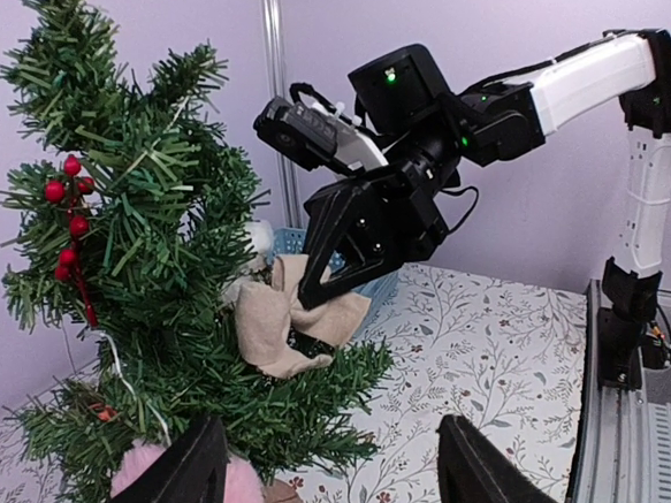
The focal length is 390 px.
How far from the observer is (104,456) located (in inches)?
5.42

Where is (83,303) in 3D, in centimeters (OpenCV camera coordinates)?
(-12.0, 2.6, 16.0)

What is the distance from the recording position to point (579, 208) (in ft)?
2.149

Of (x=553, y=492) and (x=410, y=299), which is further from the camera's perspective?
(x=410, y=299)

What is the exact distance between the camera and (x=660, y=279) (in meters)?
0.407

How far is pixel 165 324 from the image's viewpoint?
0.167 metres

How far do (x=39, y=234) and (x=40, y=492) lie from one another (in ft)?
1.412

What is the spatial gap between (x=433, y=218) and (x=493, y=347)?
38.6 centimetres

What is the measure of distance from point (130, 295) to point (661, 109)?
0.514 meters

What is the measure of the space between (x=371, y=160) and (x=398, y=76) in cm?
7.7

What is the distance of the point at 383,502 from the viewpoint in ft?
1.149

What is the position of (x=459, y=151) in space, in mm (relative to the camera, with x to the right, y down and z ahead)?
(107, -85, 318)

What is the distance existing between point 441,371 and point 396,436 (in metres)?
0.132

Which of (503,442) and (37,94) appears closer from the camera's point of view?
(37,94)

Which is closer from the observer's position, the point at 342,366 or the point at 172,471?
the point at 172,471

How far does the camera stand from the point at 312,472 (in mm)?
392

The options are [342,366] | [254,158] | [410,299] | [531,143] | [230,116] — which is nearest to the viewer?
[342,366]

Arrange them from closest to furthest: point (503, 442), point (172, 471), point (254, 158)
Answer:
point (172, 471)
point (503, 442)
point (254, 158)

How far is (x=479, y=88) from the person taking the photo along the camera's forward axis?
1.101 feet

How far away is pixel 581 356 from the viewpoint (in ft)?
1.652

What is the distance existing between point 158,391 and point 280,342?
80 millimetres

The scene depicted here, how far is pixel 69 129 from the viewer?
0.139 m

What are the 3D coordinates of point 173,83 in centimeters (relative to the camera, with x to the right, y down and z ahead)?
(-7.2, -7.4, 15.3)
